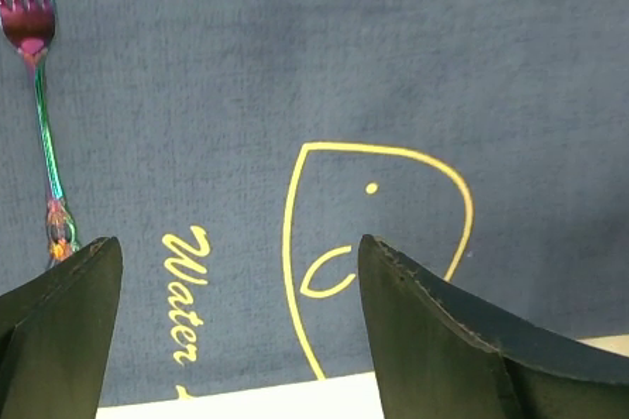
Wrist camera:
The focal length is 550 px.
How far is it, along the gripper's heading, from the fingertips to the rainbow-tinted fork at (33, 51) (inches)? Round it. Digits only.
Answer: 5
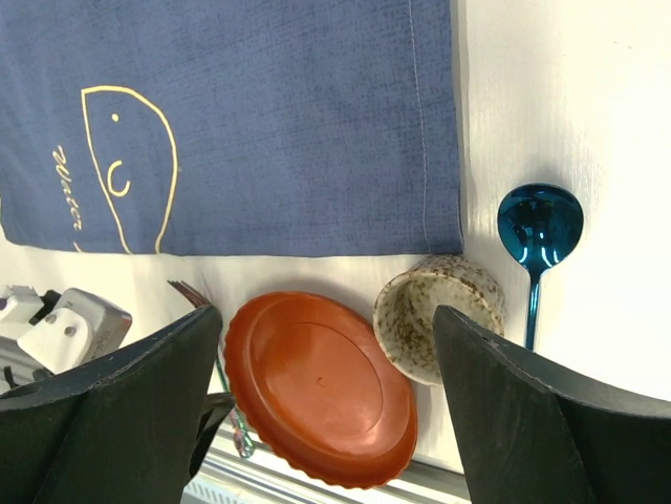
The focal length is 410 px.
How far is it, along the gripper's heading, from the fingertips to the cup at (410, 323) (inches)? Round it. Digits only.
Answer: 2
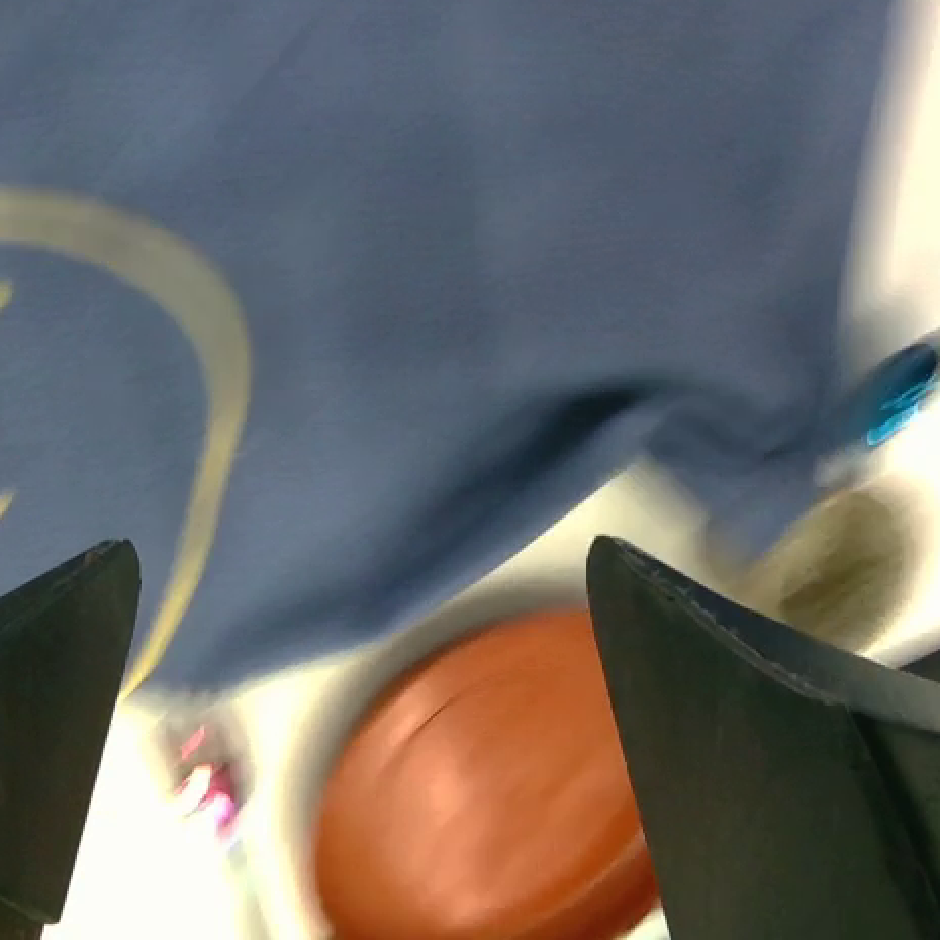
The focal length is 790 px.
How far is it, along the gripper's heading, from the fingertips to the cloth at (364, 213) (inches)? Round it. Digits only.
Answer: 4
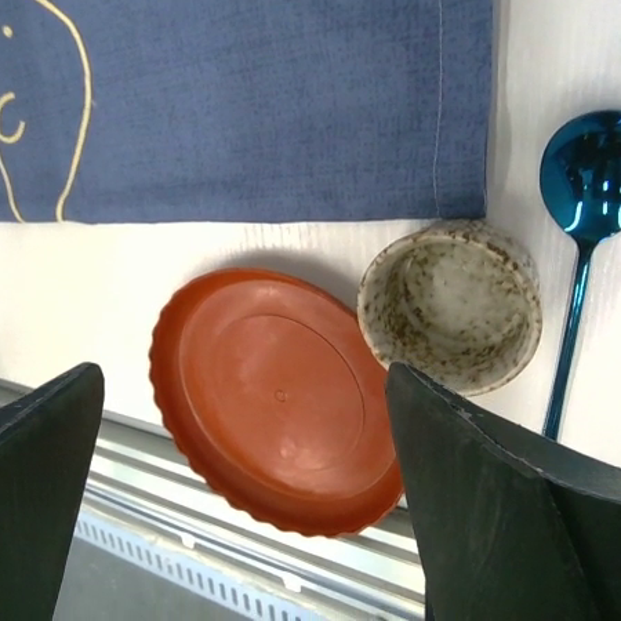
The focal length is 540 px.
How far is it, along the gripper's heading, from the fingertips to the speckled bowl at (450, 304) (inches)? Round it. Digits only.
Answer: 3
